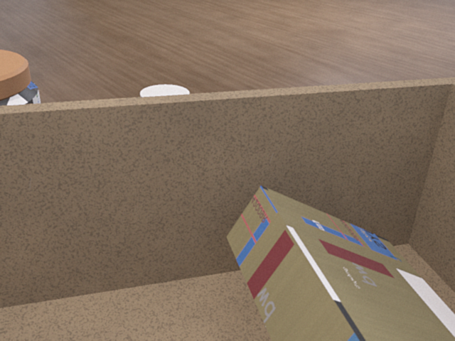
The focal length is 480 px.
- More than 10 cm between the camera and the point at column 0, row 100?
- yes
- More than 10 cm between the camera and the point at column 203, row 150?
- yes
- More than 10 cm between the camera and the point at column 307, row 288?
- yes
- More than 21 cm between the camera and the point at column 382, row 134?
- yes
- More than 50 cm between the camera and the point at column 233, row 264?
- no
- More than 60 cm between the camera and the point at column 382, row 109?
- no
